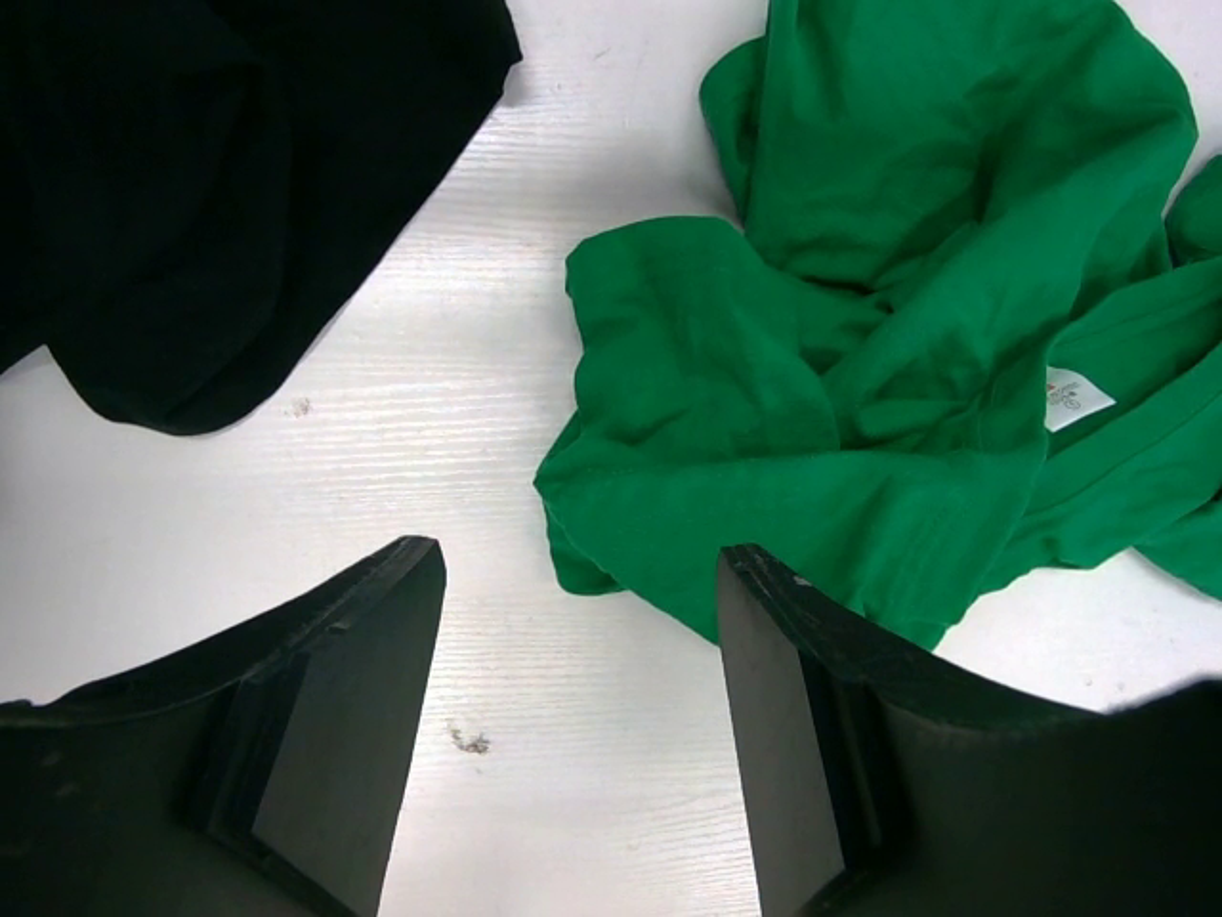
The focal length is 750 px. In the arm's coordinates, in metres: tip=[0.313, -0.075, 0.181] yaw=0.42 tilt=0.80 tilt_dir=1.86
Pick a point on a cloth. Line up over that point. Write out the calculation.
Cloth: at (218, 161)
Going straight down, the gripper lands at: (546, 489)
Offset right in the image: about -0.106 m
Offset up in the image: about 0.109 m
Image right, in the arm's axes = (cos(yaw), sin(yaw)) = (cos(0.42), sin(0.42)) = (0.913, 0.408)
Image up, in the arm's axes = (-sin(yaw), cos(yaw)) = (-0.408, 0.913)
Move = offset right * image right + offset up * image up = -0.106 * (0.913, 0.408) + 0.109 * (-0.408, 0.913) = (-0.141, 0.056) m
New position = tip + move = (0.313, -0.075) + (-0.141, 0.056) = (0.172, -0.019) m
Distance to move = sqrt((-0.141)^2 + 0.056^2) = 0.152 m
Lined up before the move (within 0.02 m)? 0.152 >= 0.02, so no
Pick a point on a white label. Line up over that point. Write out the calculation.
White label: at (1075, 400)
Going straight down, the gripper lands at: (546, 489)
Offset right in the image: about 0.201 m
Offset up in the image: about 0.032 m
Image right, in the arm's axes = (cos(yaw), sin(yaw)) = (cos(0.42), sin(0.42)) = (0.913, 0.408)
Image up, in the arm's axes = (-sin(yaw), cos(yaw)) = (-0.408, 0.913)
Move = offset right * image right + offset up * image up = 0.201 * (0.913, 0.408) + 0.032 * (-0.408, 0.913) = (0.170, 0.111) m
New position = tip + move = (0.313, -0.075) + (0.170, 0.111) = (0.483, 0.036) m
Distance to move = sqrt(0.170^2 + 0.111^2) = 0.203 m
Lined up before the move (within 0.02 m)? 0.203 >= 0.02, so no
